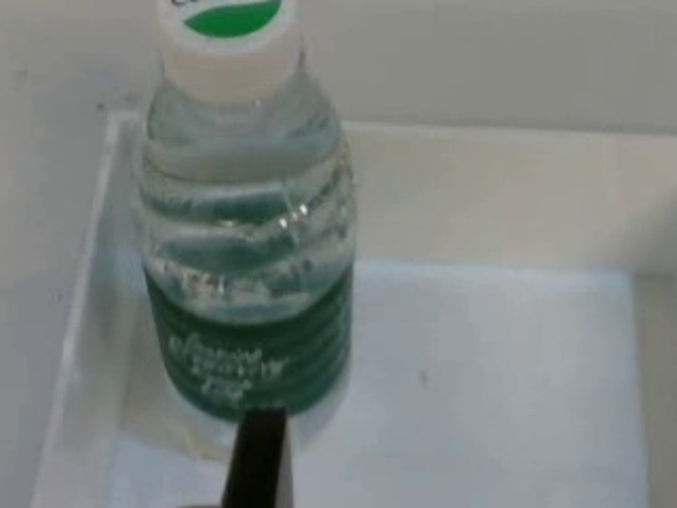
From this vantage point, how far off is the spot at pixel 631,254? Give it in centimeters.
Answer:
Somewhere near 44.7 centimeters.
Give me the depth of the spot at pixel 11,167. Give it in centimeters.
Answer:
Roughly 49.0 centimeters from the viewpoint.
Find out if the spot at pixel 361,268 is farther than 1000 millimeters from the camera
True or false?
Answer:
false
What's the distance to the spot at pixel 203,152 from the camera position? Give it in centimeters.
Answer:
29.8 centimeters or so.
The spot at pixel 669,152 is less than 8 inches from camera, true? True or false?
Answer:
false
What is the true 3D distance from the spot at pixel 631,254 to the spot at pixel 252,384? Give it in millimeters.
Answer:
roughly 155 millimeters
